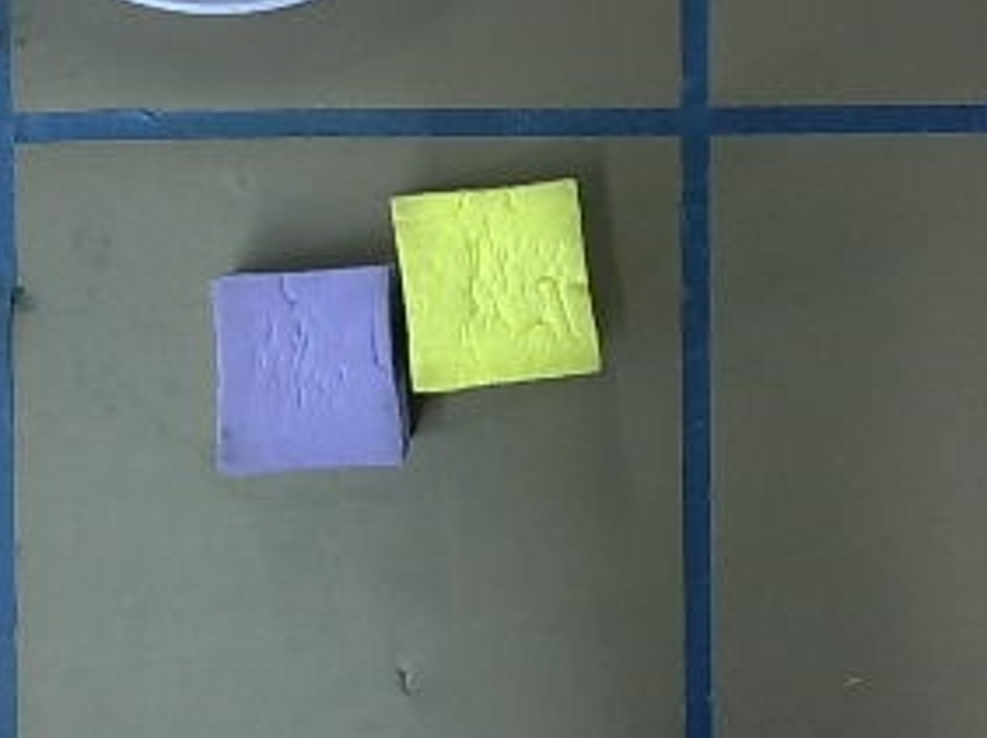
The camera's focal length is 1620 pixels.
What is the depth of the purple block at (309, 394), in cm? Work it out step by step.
Actual size ≈ 6.0 cm
Edge pixels: (303, 274), (314, 466)
Size in the image = √((314 − 303)² + (466 − 274)²) = 192 px
Depth = focal length × actual size ÷ size in the image = 1620 × 6.0 ÷ 192 = 50.6 cm
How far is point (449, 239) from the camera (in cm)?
50.3
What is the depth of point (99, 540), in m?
0.558
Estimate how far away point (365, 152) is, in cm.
56.0
